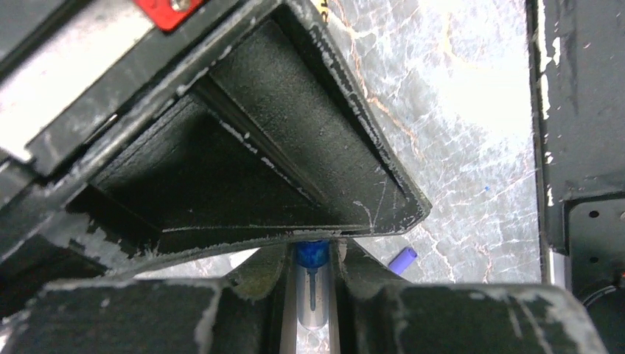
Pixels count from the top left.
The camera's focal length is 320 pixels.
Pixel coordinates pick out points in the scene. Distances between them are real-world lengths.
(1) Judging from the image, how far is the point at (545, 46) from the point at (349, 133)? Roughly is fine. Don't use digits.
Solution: two hundred three millimetres
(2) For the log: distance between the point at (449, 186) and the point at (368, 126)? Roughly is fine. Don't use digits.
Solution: two hundred nine millimetres
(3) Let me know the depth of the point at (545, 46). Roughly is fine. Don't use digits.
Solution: two hundred five millimetres
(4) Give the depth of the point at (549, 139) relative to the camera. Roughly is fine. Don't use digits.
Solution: two hundred twenty-five millimetres
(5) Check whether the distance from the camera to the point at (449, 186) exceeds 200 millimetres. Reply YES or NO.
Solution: YES
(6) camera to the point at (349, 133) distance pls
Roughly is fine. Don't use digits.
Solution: seventy-eight millimetres
